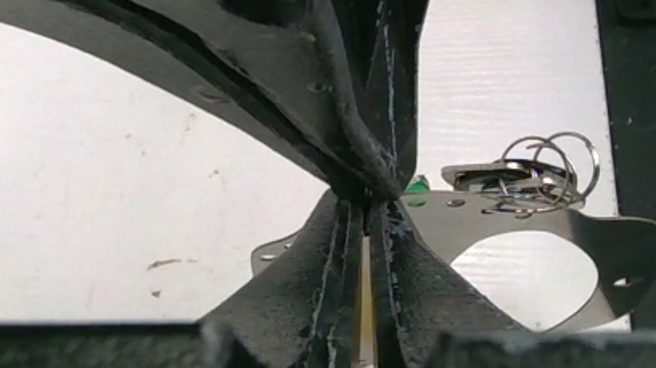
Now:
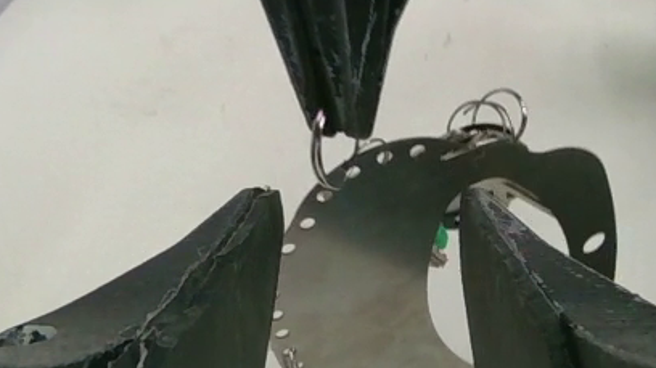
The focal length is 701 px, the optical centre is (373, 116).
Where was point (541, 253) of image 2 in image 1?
on the gripper
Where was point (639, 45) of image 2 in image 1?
out of view
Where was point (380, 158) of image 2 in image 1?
moved
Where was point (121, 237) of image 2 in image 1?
out of view
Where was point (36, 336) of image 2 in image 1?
on the gripper
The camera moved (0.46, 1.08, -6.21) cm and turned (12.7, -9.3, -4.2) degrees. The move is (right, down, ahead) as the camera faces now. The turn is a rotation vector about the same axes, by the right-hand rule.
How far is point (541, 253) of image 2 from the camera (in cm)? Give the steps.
Same point in image 1: it moves with the camera, so can't triangulate
Estimated depth ≈ 10.5 cm
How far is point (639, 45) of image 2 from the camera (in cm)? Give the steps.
Same point in image 1: out of view, so can't triangulate
Estimated depth ≈ 52.9 cm
